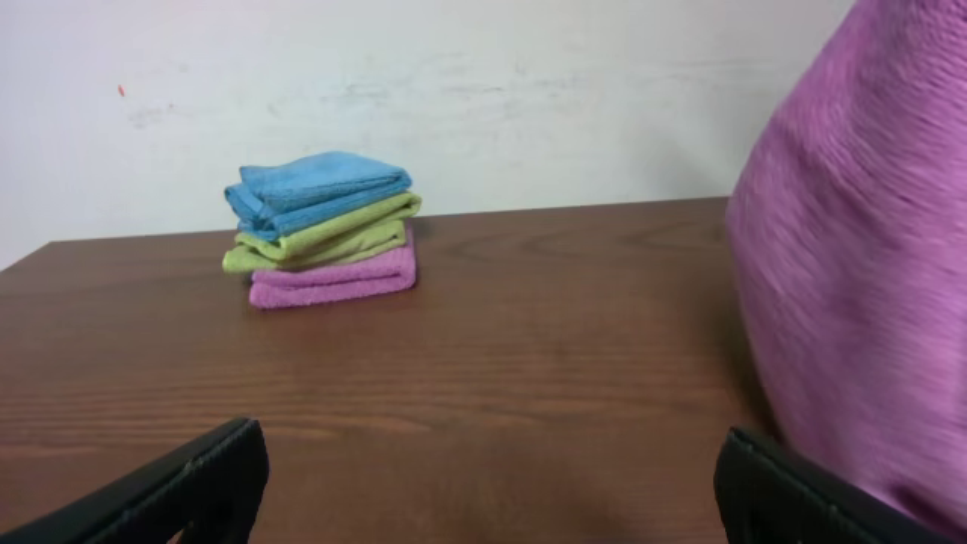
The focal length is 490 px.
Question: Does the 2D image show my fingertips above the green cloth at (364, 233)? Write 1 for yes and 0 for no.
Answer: 0

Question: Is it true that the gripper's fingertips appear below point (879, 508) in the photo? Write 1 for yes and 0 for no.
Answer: 0

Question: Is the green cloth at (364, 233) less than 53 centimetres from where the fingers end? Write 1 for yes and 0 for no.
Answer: 1

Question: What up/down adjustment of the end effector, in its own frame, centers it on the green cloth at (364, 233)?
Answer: down by 10.6 centimetres

